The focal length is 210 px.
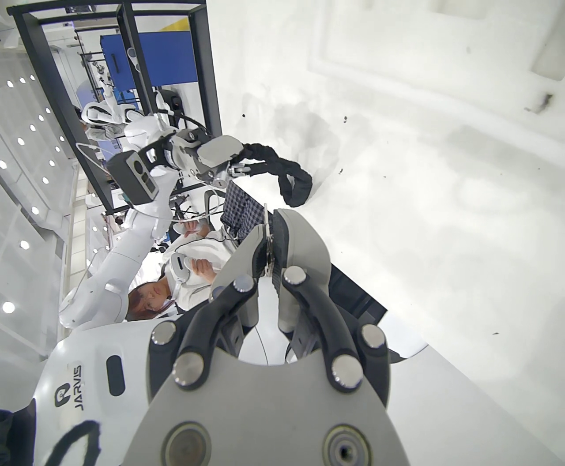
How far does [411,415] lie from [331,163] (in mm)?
1621

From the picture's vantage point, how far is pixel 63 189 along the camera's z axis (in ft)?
15.858

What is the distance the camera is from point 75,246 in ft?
14.304

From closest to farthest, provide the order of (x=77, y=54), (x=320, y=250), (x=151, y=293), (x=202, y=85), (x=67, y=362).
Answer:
(x=320, y=250)
(x=67, y=362)
(x=151, y=293)
(x=202, y=85)
(x=77, y=54)

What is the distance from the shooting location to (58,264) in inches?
158.29

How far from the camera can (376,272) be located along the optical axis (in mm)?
381

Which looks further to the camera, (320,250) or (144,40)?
(144,40)

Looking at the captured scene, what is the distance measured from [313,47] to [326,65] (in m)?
0.032

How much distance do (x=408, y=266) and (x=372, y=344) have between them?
1.034 ft

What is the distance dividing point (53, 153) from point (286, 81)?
713.3 centimetres

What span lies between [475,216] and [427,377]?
136.8cm

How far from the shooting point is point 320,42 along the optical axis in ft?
0.855

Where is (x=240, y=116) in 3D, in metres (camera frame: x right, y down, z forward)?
(-0.094, -0.289, 0.558)

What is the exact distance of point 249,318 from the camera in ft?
0.279

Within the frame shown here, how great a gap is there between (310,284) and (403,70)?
9.92 inches

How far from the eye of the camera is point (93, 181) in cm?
85.8

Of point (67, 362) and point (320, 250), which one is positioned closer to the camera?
point (320, 250)

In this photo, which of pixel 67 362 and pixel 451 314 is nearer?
pixel 451 314

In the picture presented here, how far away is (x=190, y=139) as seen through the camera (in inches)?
11.49

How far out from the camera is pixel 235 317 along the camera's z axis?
7.7 cm

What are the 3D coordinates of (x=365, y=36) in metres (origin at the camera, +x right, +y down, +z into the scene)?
(0.101, -0.211, 0.220)

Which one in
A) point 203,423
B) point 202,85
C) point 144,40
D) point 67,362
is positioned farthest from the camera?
point 144,40

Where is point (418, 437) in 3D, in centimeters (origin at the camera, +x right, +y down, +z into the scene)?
(82.4, 122.0, 106.3)
